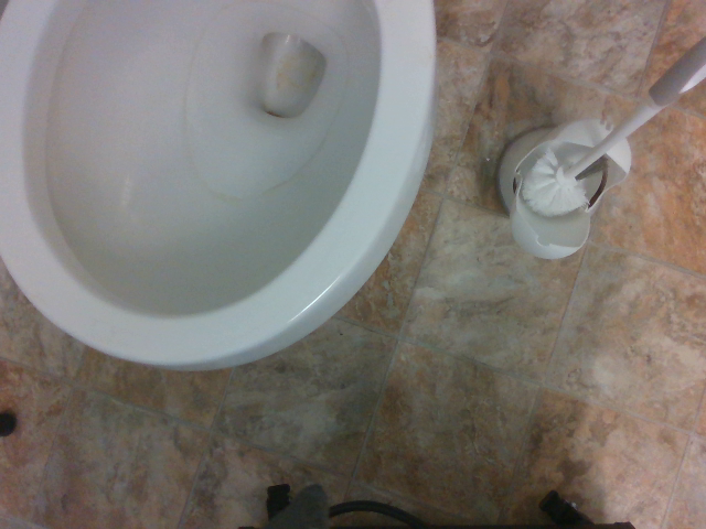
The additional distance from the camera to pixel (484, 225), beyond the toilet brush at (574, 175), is 0.147 m.
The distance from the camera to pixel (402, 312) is 0.889 m.
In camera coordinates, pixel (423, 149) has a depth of 0.542 m.
